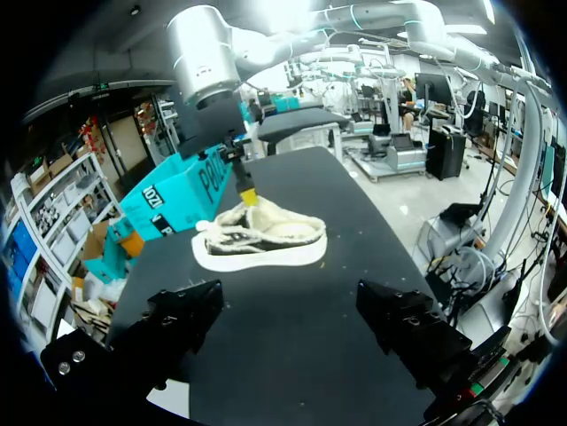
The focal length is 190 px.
Could you check which is nearer to the camera, the shoe at pixel (x=261, y=239) or the spot at (x=346, y=176)? the shoe at pixel (x=261, y=239)
I'd like the distance from the camera to the spot at (x=314, y=177). [inches] 22.0 inches
Range to the spot at (x=236, y=61), in inches? 9.1 inches
What distance is the spot at (x=207, y=248) from the camera at, in inches? 12.8 inches
Of the spot at (x=395, y=163) and the spot at (x=143, y=132), which lies nearer to the camera? the spot at (x=395, y=163)
Estimate the camera's range to the spot at (x=438, y=244). [inches] 29.7 inches
